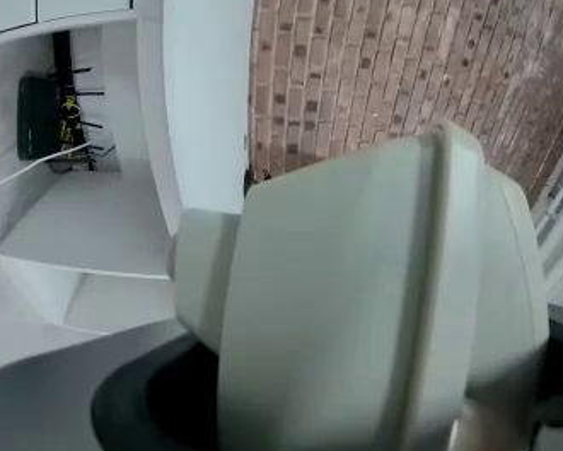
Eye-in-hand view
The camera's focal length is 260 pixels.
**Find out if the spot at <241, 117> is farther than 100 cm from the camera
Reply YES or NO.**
NO

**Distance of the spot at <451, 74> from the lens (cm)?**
The spot at <451, 74> appears at a camera distance of 72.2 cm.

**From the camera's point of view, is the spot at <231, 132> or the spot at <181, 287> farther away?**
Comparing the spot at <181, 287> with the spot at <231, 132>, the object at greater depth is the spot at <231, 132>.

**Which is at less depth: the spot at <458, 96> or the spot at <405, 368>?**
The spot at <458, 96> and the spot at <405, 368> differ in depth, and the closer of them is the spot at <405, 368>.

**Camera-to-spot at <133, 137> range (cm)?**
The distance from the camera to the spot at <133, 137> is 82.3 cm.

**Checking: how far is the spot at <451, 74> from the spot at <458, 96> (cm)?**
The spot at <451, 74> and the spot at <458, 96> sit about 10.5 cm from each other.

